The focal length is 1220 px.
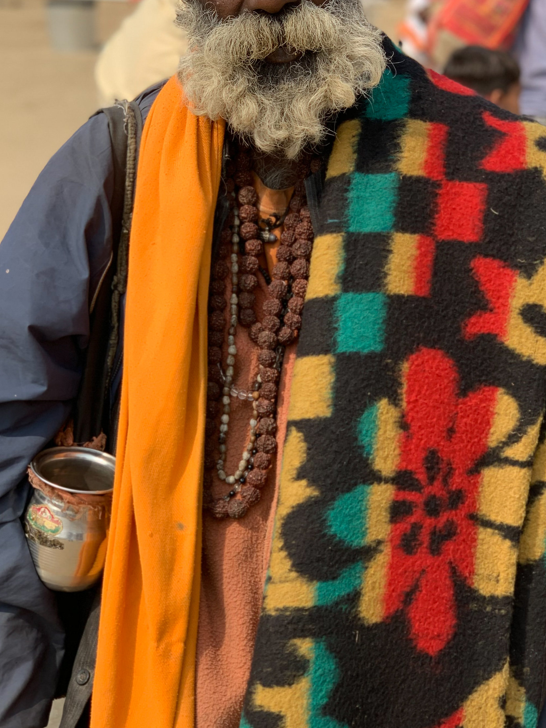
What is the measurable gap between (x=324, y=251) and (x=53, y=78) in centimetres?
1464

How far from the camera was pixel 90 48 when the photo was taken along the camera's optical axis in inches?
693

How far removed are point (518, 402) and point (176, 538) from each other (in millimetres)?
498

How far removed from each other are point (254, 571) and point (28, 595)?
0.32 metres

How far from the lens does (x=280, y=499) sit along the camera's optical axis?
1645mm

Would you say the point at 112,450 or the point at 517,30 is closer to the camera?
the point at 112,450

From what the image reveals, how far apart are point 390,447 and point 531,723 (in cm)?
46

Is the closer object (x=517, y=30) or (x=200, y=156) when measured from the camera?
(x=200, y=156)

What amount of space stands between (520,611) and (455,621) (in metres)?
0.11

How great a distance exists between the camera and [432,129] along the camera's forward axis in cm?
172

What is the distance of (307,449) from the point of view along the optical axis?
163 cm

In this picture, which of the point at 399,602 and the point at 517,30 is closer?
the point at 399,602

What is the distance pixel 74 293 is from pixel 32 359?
0.35ft

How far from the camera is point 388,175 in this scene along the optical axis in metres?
1.68

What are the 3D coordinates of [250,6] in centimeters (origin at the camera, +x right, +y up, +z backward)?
(-3, 50, -169)

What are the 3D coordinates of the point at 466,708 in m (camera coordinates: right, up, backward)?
(0.27, -0.47, -1.69)

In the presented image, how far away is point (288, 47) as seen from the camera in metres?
1.72

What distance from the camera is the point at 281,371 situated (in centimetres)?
176

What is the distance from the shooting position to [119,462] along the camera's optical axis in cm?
168

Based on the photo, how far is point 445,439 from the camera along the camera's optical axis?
5.42ft

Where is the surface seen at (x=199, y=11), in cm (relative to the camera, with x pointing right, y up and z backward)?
(-11, 52, -179)
